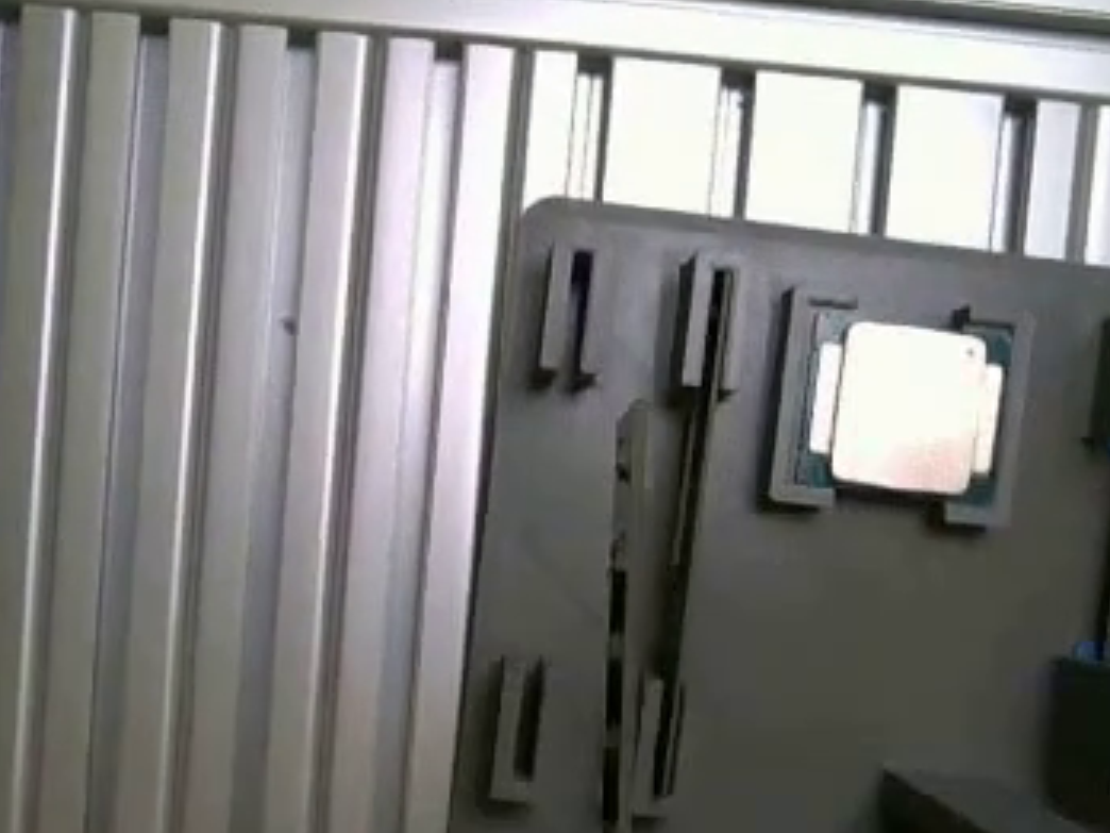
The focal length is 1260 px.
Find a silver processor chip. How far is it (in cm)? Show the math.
Location: (907, 397)
Endpoints: (814, 398), (998, 419)
Size in the image = √((998 − 814)² + (419 − 398)²) = 185 px
Real size ≈ 4.9 cm
Distance from the camera = focal length × real size ÷ size in the image = 1260 × 4.9 ÷ 185 = 33.4 cm
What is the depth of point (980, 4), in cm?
33.9
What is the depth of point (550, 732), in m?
0.34
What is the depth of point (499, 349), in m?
0.34
